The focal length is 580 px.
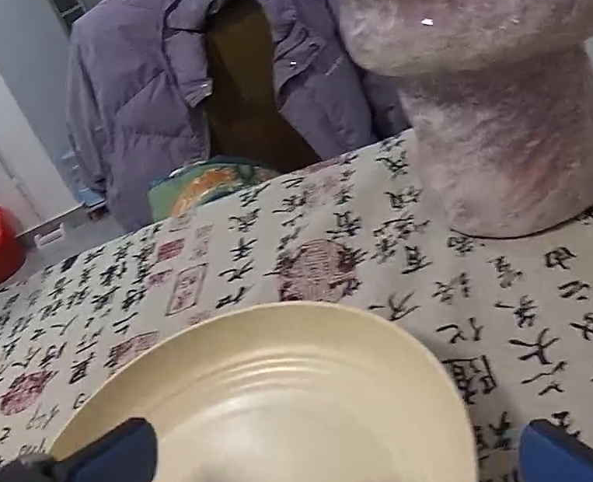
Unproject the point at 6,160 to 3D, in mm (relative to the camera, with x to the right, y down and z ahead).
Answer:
(-1459, -424, 2633)

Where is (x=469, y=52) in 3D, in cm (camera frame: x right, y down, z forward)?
(6.8, -7.7, 21.7)

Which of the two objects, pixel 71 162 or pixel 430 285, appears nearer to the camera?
pixel 430 285

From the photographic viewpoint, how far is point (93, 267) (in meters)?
0.46

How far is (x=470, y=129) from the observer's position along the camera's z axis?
0.26 m

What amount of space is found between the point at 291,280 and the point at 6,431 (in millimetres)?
211

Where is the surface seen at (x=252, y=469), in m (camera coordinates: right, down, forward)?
(-0.019, 0.095, 0.229)

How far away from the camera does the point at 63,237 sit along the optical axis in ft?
9.06

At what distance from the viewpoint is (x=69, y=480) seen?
90 millimetres

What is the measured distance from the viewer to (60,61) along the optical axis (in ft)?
9.80

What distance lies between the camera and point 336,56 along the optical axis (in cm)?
91.8

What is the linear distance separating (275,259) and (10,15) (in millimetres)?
2957

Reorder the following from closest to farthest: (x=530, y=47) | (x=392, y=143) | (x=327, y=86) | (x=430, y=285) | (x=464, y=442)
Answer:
(x=464, y=442) → (x=530, y=47) → (x=430, y=285) → (x=392, y=143) → (x=327, y=86)

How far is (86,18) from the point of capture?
0.96 m

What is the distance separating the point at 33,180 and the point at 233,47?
2151mm

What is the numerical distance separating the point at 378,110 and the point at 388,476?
84.9 centimetres

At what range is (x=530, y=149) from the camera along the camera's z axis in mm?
251

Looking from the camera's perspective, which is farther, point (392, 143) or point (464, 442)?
point (392, 143)

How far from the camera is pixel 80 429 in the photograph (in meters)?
0.26

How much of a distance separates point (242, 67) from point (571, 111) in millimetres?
766

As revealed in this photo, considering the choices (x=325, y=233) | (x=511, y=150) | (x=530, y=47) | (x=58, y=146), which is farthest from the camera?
(x=58, y=146)

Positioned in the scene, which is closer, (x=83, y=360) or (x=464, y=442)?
(x=464, y=442)

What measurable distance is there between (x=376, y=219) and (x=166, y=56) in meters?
0.73
